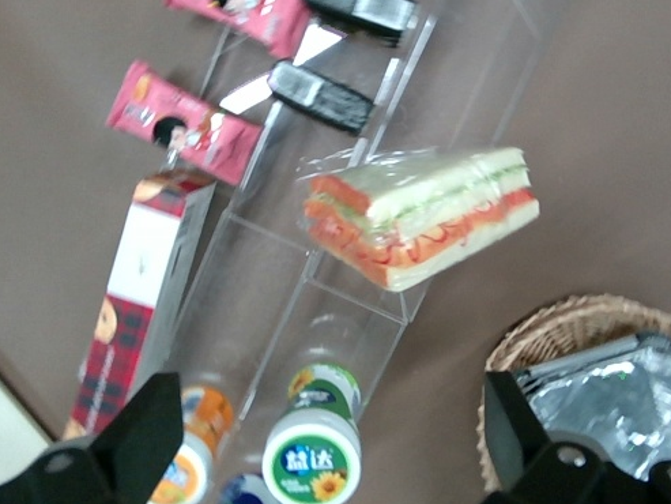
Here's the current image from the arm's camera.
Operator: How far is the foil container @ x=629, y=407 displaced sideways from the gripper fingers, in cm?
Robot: Right 24.4 cm.
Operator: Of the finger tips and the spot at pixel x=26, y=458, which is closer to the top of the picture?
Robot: The finger tips.
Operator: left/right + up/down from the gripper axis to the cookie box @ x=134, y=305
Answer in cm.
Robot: Left 17.5 cm, down 6.3 cm.
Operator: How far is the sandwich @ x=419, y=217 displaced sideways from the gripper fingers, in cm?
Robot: Right 3.3 cm.
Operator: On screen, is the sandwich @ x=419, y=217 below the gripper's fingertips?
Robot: No.
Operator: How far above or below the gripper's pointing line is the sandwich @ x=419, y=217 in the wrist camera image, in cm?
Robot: Up 3.0 cm.
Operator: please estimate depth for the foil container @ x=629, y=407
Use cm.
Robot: ~47.5 cm.
